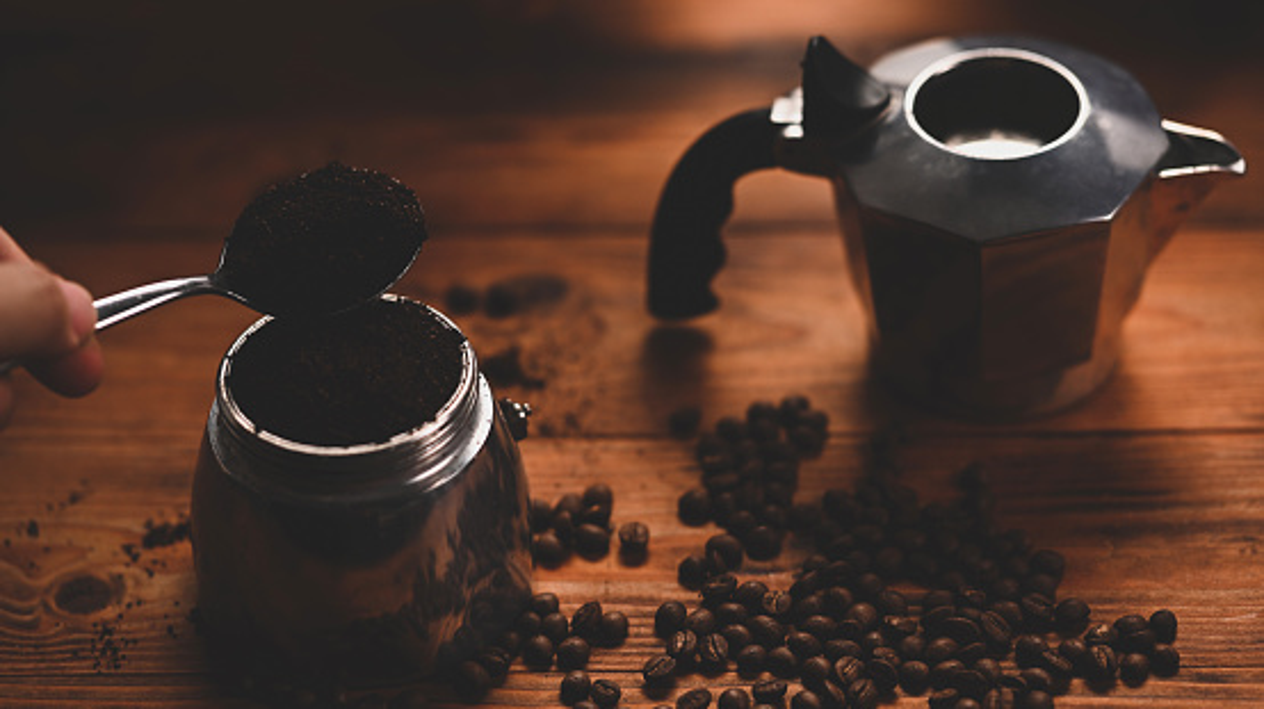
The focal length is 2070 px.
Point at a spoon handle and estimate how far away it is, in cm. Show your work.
Pixel: (147, 299)
Endpoints: (96, 315), (213, 283)
Size in pixels = √((213 − 96)² + (315 − 283)²) = 121 px
True size ≈ 2.9 cm
Depth = focal length × true size ÷ size in pixels = 2070 × 2.9 ÷ 121 = 49.6 cm
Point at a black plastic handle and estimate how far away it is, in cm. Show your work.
Pixel: (703, 213)
Endpoints: (658, 315), (744, 112)
Size in pixels = √((744 − 658)² + (315 − 112)²) = 220 px
True size ≈ 6.5 cm
Depth = focal length × true size ÷ size in pixels = 2070 × 6.5 ÷ 220 = 61.2 cm
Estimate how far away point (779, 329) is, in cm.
64.5
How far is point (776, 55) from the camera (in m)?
0.74
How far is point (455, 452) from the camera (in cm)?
51.5
